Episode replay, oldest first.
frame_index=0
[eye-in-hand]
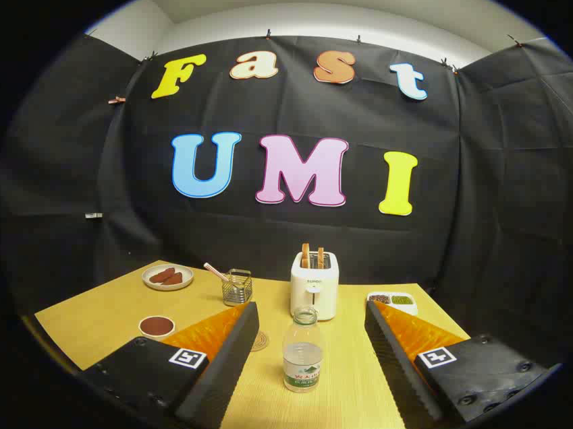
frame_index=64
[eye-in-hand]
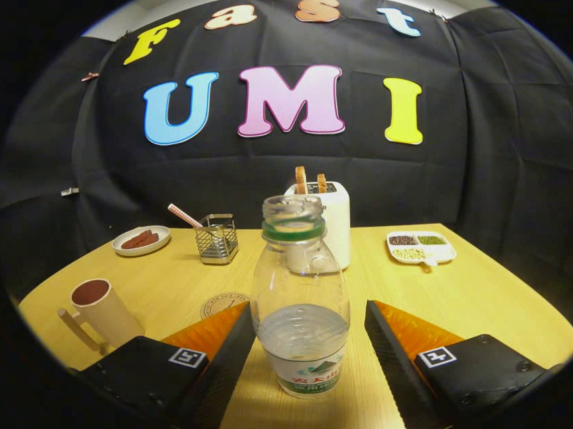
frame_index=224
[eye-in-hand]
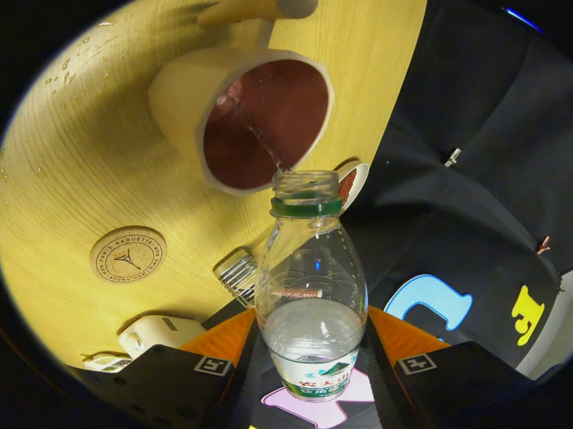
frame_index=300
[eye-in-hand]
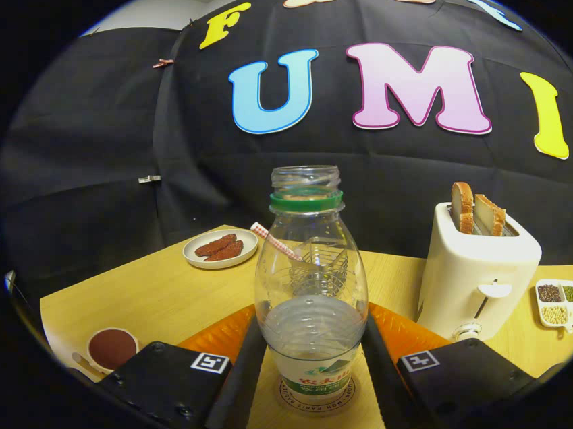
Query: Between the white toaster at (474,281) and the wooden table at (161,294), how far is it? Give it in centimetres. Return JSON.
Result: {"value_cm": 52.1}
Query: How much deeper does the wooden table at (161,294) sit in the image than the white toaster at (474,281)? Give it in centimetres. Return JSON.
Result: {"value_cm": 25.4}
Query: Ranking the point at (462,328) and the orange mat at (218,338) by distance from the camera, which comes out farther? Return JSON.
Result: {"value": "point at (462,328)"}
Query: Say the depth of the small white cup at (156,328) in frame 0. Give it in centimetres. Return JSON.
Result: {"value_cm": 33.9}
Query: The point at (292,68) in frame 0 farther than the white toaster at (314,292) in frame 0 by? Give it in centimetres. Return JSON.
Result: {"value_cm": 33.0}
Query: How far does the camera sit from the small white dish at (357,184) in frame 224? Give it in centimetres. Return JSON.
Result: {"value_cm": 61.7}
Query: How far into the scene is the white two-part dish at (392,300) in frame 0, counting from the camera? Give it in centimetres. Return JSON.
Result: {"value_cm": 58.2}
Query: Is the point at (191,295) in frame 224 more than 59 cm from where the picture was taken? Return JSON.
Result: {"value": false}
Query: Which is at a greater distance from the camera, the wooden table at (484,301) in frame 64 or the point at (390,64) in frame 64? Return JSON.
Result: {"value": "point at (390,64) in frame 64"}
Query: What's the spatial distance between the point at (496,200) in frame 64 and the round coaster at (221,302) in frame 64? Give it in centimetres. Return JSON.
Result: {"value_cm": 96.4}
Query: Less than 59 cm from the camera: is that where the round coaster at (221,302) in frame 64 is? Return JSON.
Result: {"value": true}
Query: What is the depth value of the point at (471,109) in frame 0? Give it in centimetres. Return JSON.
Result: {"value_cm": 68.9}
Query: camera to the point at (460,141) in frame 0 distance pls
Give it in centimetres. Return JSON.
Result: {"value_cm": 78.1}
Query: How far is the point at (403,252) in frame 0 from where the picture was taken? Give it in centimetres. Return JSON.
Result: {"value_cm": 83.3}
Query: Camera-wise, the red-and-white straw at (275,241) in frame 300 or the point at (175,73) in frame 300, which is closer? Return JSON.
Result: {"value": "red-and-white straw at (275,241) in frame 300"}
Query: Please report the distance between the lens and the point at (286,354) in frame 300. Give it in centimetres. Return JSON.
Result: {"value_cm": 9.5}
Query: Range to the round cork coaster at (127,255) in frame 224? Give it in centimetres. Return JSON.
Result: {"value_cm": 20.3}
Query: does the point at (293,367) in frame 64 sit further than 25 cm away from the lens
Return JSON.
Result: {"value": false}
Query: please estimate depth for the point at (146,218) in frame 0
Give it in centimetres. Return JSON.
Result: {"value_cm": 95.5}
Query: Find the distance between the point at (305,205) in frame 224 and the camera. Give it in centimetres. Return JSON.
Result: {"value_cm": 9.6}
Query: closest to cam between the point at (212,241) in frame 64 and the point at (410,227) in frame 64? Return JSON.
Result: {"value": "point at (212,241) in frame 64"}
